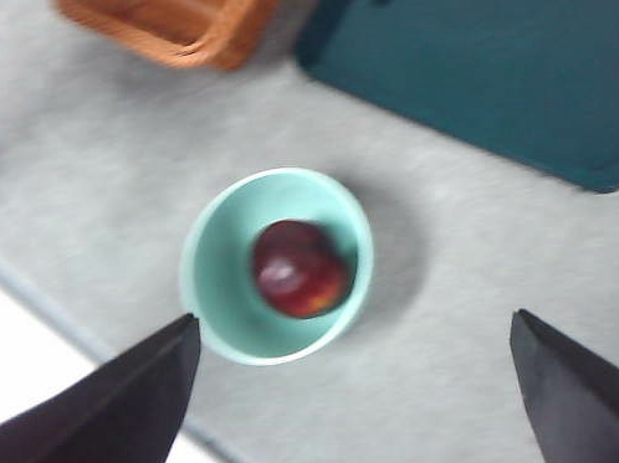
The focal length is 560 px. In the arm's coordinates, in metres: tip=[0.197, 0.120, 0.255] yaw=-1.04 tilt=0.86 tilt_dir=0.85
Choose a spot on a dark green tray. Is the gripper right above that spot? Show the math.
Dark green tray: at (542, 55)
Where the gripper would land: (492, 406)
Error right in the image ≈ 0.056 m
Error up in the image ≈ 0.224 m
Image right, in the arm's axes = (cos(yaw), sin(yaw)) = (cos(-1.04), sin(-1.04)) = (0.506, -0.862)
Image up, in the arm's axes = (-sin(yaw), cos(yaw)) = (0.862, 0.506)
Move = error right × image right + error up × image up = 0.056 × (0.506, -0.862) + 0.224 × (0.862, 0.506) = (0.221, 0.065) m
Target = tip + move = (0.197, 0.120) + (0.221, 0.065) = (0.418, 0.185) m
Distance to move = √(0.221² + 0.065²) = 0.230 m
Lined up (within 0.02 m)? 0.230 ≥ 0.02, so no
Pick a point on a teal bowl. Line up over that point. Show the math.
Teal bowl: at (241, 328)
Where the gripper would land: (492, 406)
Error right in the image ≈ -0.139 m
Error up in the image ≈ 0.042 m
Image right, in the arm's axes = (cos(yaw), sin(yaw)) = (cos(-1.04), sin(-1.04)) = (0.506, -0.862)
Image up, in the arm's axes = (-sin(yaw), cos(yaw)) = (0.862, 0.506)
Move = error right × image right + error up × image up = -0.139 × (0.506, -0.862) + 0.042 × (0.862, 0.506) = (-0.034, 0.141) m
Target = tip + move = (0.197, 0.120) + (-0.034, 0.141) = (0.163, 0.261) m
Distance to move = √((-0.034)² + 0.141²) = 0.145 m
Lined up before the move (within 0.02 m)? 0.145 ≥ 0.02, so no
